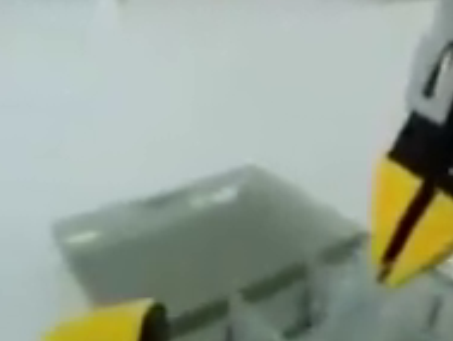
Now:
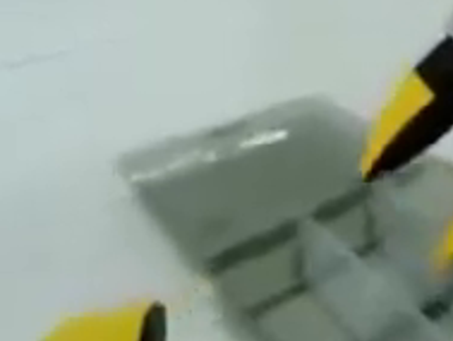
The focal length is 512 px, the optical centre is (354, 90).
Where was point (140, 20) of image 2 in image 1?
[85, 77]
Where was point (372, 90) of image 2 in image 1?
[314, 158]
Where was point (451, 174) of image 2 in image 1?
hidden
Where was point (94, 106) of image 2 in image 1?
[34, 167]
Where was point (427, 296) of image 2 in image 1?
out of view
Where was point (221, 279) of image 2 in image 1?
out of view
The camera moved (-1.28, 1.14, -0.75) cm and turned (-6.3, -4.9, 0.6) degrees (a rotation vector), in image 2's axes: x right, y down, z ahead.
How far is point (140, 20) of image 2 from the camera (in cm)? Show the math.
Same point in image 1: (85, 77)
Lens distortion: too large to triangulate
Depth ≈ 57.7 cm
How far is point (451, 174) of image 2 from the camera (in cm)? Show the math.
Same point in image 1: hidden, so can't triangulate
Depth ≈ 30.5 cm
